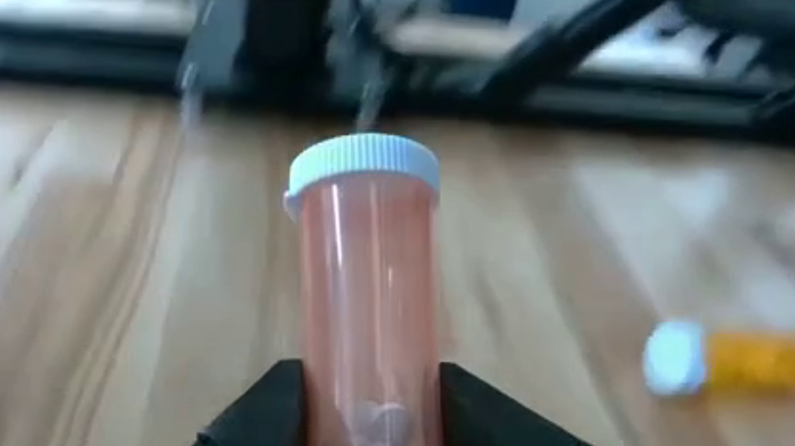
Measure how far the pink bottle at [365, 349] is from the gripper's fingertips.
1.7cm
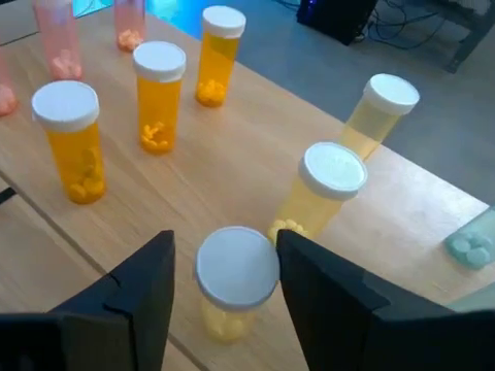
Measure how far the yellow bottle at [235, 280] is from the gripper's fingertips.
1.3cm
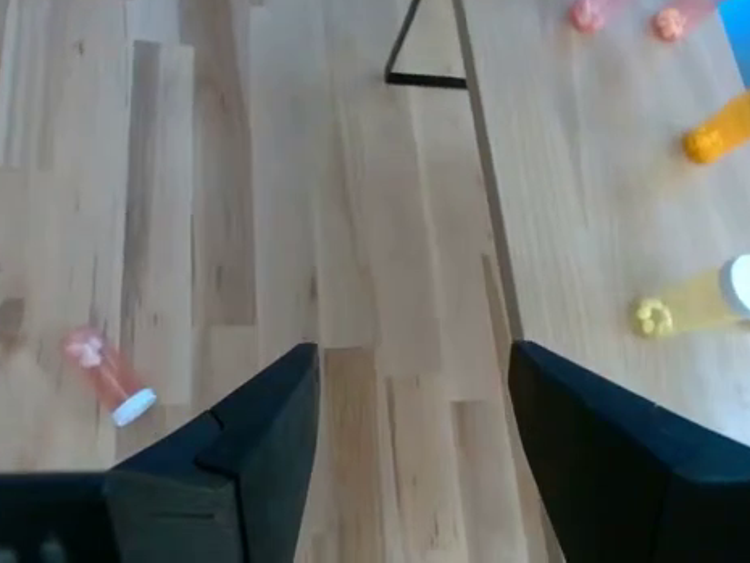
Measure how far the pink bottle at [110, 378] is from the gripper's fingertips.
28.5cm
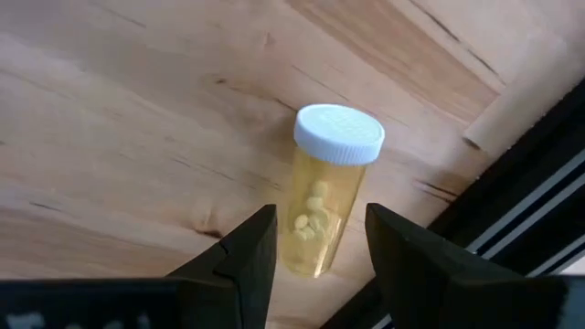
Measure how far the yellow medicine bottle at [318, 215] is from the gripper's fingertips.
0.5cm
